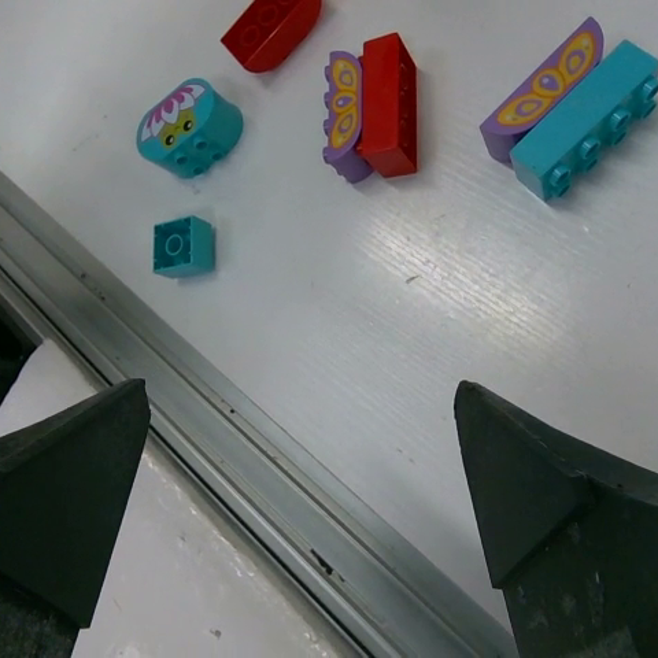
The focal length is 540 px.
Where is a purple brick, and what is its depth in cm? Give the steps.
Position in the image: (343, 102)
Opposite edges: (335, 51), (349, 182)
Size in pixels = sqrt((349 - 335)^2 + (182 - 51)^2) = 132 px
Actual size: about 6.9 cm
Depth = focal length * actual size / size in pixels = 540 * 6.9 / 132 = 28.2 cm
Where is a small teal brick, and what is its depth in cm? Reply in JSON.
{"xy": [590, 122], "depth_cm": 22.2}
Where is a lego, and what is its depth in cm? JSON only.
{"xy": [575, 58], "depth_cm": 22.9}
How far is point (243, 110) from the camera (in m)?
0.347
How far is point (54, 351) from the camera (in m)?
0.387
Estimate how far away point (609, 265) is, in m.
0.240
